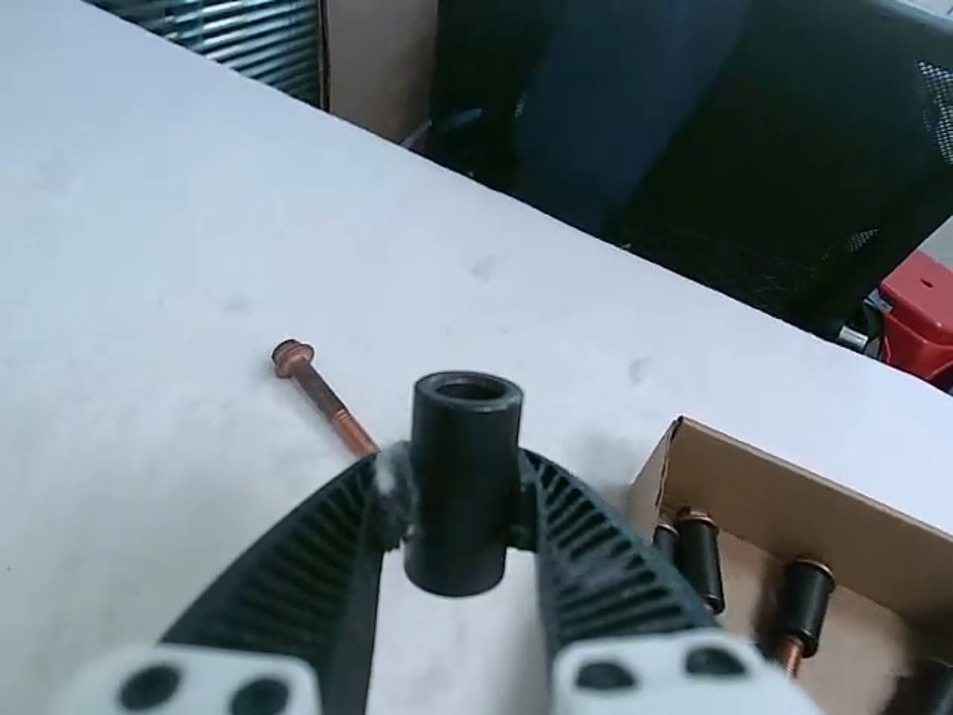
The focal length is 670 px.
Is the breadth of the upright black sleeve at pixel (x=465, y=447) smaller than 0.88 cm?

No

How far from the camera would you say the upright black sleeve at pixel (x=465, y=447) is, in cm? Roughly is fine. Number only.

12

